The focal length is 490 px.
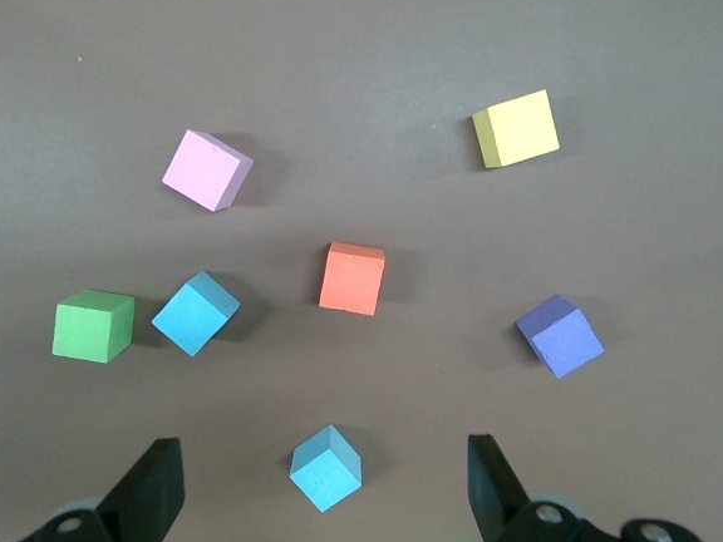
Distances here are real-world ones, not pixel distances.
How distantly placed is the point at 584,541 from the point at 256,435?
0.562m

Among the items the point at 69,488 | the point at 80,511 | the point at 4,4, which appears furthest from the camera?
the point at 69,488

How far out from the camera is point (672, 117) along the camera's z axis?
0.532m

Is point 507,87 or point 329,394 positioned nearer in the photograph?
point 507,87

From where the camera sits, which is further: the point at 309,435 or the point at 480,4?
the point at 309,435

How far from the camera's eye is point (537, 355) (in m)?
0.588

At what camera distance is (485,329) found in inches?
22.91

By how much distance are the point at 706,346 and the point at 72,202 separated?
2.524 ft

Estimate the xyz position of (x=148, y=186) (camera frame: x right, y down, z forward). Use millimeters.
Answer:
(-240, -96, 544)

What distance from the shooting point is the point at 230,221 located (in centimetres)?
55.3

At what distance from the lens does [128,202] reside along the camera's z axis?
547 millimetres

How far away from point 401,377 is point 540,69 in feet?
1.258

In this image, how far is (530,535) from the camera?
98 mm

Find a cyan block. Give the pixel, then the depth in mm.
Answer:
[324, 467], 564 mm

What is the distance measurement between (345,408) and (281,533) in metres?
0.201

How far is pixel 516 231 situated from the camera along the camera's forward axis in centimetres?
55.7

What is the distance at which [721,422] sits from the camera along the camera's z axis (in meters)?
0.610

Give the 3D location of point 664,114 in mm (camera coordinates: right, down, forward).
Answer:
(334, -172, 531)
